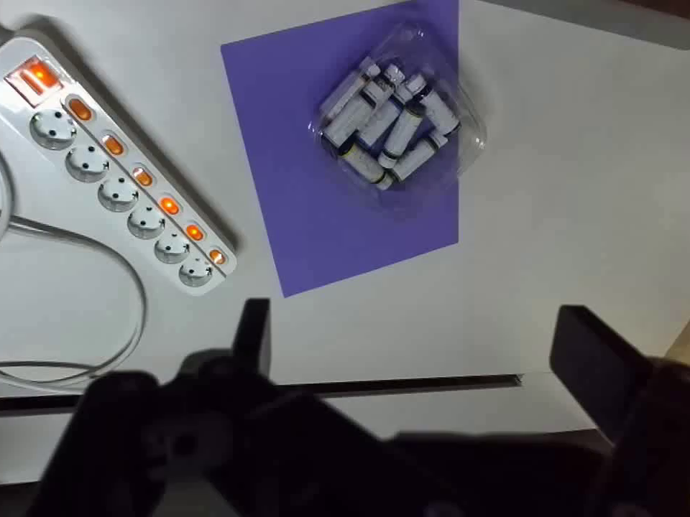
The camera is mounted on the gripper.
nearer item, the desk located at (543, 187) vs point (371, 446): point (371, 446)
distant one of point (637, 36), the power strip located at (116, 167): point (637, 36)
more distant of point (182, 23) / point (629, 219): point (629, 219)
point (233, 288) depth from viewpoint (meters): 0.679
deeper object, point (129, 197) vs point (506, 363): point (506, 363)
the desk located at (543, 187) to the power strip located at (116, 167) dist (meters): 0.566
